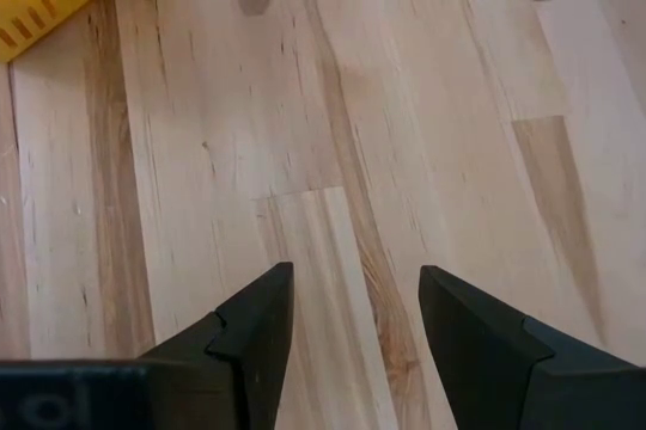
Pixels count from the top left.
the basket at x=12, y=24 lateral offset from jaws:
left by 13 centimeters
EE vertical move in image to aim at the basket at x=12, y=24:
up
